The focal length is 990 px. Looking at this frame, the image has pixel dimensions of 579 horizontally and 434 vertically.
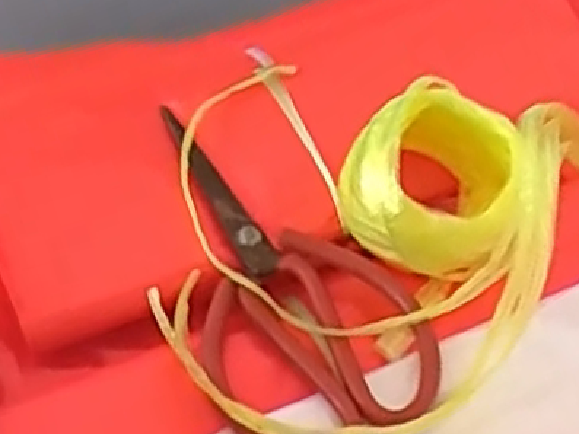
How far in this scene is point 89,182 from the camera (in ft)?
1.653

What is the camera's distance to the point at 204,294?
0.483 m

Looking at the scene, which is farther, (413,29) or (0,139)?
(413,29)

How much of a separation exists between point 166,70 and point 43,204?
124mm

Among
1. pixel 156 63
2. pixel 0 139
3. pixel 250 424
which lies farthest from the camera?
pixel 156 63

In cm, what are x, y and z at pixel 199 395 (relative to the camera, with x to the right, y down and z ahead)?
(-4.2, 8.3, 45.6)

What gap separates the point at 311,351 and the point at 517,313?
0.317 feet

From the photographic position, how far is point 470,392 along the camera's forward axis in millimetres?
432

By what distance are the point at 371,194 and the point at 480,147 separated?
0.192ft

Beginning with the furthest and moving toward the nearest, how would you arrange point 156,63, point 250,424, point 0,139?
point 156,63, point 0,139, point 250,424

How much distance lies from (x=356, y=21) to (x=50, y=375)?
28.2cm

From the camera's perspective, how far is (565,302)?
0.479m

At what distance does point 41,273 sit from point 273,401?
0.407 feet

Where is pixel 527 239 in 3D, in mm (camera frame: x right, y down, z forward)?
(104, 10, 444)

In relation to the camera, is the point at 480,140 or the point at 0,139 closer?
the point at 480,140

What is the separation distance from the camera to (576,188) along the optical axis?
1.764 feet

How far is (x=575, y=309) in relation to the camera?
0.476 meters

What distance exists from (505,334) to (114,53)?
30.2 centimetres

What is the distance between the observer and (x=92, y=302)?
46.5 centimetres

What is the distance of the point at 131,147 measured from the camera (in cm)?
51.5

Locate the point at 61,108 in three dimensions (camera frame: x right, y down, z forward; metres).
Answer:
(-0.125, -0.059, 0.546)

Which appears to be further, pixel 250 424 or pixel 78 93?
pixel 78 93

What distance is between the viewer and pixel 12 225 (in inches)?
18.80
